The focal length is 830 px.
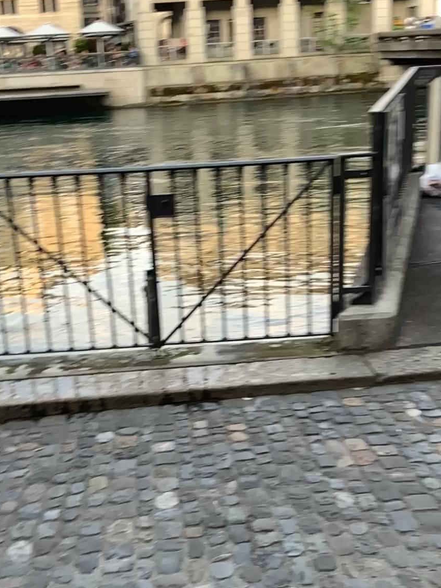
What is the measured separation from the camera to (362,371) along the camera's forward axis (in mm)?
4219

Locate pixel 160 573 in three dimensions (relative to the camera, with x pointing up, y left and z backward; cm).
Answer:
(-89, 19, -257)

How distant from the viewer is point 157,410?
4.00 metres

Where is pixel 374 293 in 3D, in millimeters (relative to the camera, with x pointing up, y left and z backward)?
(-2, -861, -4680)

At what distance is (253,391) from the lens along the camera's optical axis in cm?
413

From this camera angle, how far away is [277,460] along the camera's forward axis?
11.0ft

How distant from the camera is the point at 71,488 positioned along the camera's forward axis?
3.21 m

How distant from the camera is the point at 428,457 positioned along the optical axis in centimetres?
328

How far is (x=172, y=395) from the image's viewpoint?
13.5 ft

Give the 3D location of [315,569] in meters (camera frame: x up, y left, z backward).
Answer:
(-0.86, -0.30, -2.54)

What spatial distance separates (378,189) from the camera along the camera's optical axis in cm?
459

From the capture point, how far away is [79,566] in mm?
2645

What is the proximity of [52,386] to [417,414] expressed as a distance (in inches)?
71.0
